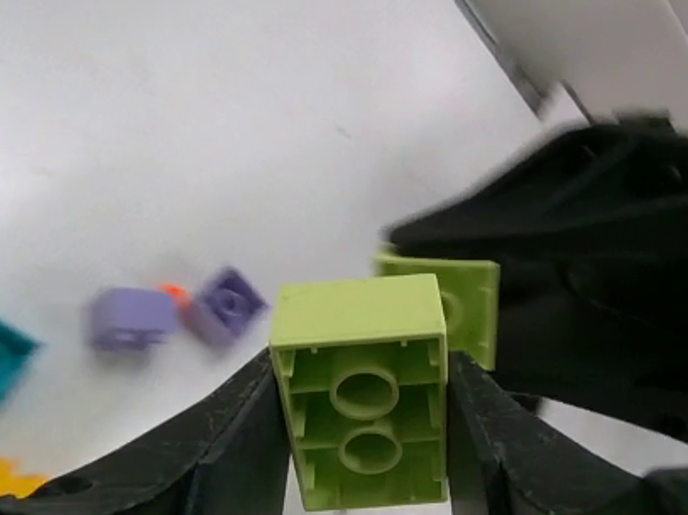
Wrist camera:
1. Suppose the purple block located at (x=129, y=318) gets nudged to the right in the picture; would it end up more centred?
yes
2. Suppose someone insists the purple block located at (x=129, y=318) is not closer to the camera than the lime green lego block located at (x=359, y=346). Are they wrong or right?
right
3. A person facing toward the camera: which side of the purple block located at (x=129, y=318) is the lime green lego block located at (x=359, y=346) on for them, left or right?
left
